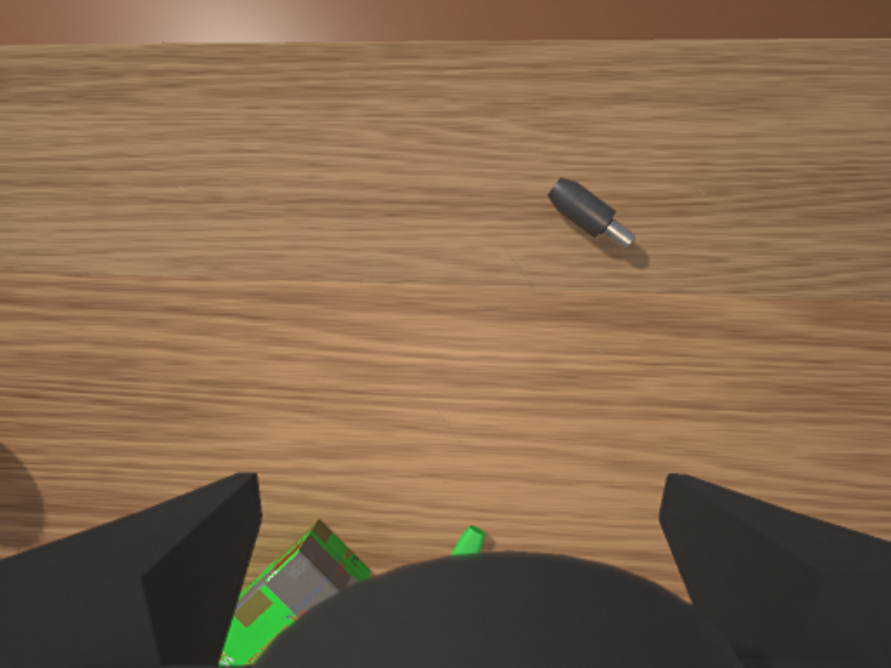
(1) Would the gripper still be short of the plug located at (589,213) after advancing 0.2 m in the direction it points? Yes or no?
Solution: no
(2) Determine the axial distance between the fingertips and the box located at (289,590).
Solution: about 0.057 m
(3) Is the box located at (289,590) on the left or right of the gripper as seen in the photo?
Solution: left
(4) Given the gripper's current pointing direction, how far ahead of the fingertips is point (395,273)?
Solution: about 0.119 m
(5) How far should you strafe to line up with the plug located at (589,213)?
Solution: right 0.058 m
